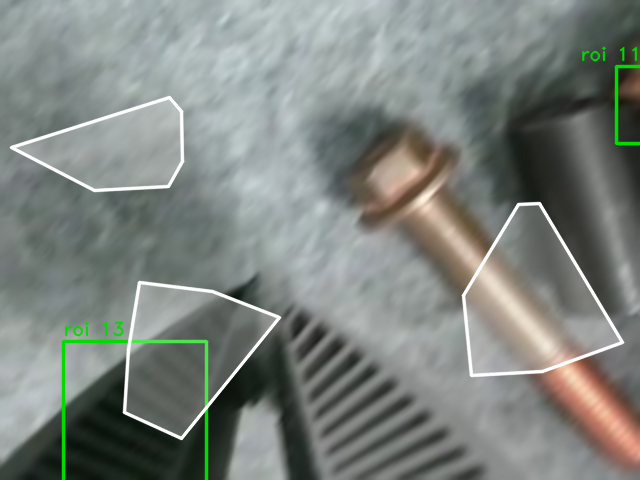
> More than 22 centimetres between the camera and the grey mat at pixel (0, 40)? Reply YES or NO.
NO
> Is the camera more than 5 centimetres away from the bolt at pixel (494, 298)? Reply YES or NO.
YES
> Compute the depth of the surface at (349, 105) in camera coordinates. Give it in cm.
13.7 centimetres
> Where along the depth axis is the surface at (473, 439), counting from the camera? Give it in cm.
9.2 centimetres
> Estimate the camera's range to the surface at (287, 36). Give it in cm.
13.5 centimetres
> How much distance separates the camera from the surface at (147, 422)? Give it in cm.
9.8 centimetres
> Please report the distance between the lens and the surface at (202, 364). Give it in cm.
11.3 centimetres
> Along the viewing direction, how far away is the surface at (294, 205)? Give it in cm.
14.1 centimetres
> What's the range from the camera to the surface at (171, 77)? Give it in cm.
13.7 centimetres
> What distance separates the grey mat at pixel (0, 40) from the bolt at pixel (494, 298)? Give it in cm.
9.9 centimetres
